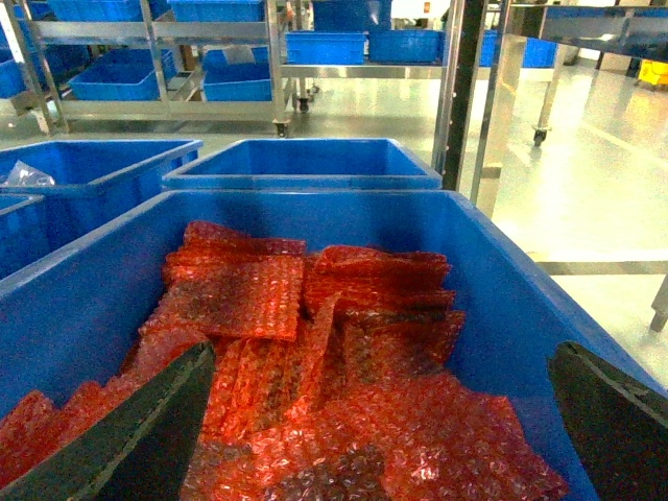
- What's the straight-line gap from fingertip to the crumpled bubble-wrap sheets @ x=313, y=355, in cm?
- Around 22.6 centimeters
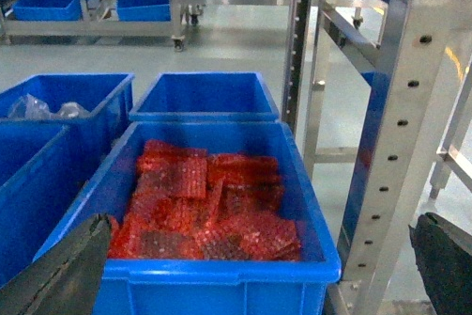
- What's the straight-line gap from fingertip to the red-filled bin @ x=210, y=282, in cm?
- Around 33.6 centimeters
